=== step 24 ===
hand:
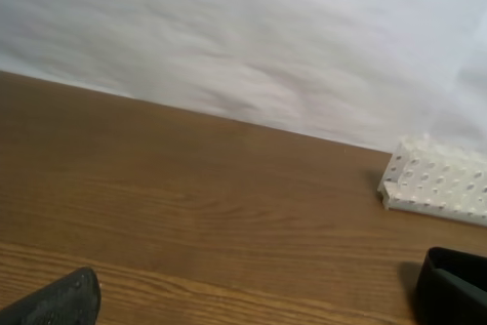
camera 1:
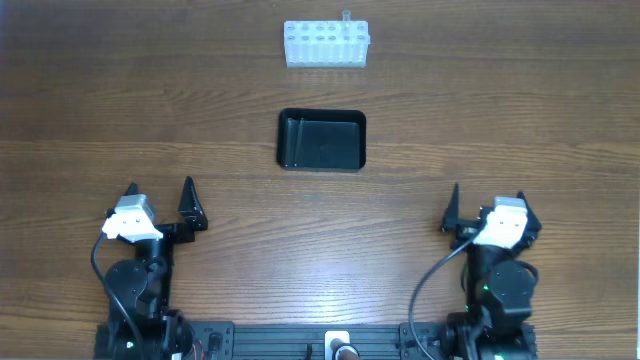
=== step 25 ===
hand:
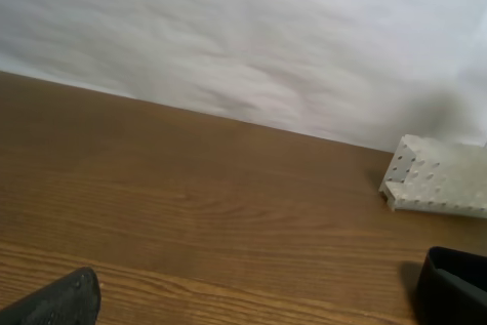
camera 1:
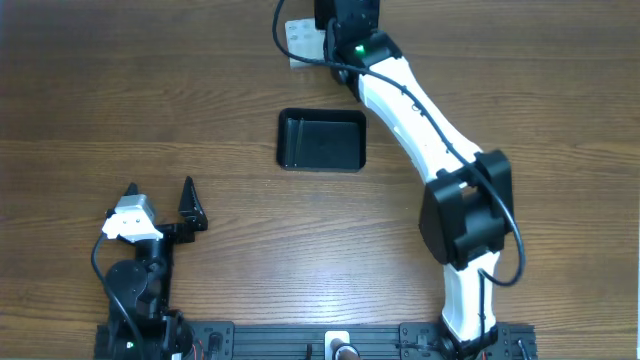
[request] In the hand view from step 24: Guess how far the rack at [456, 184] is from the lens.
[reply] 17.8 inches from the camera.
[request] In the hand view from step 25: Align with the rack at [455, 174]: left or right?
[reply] For the rack at [455, 174], it's right.
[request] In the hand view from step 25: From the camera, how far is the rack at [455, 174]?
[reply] Approximately 17.6 inches.
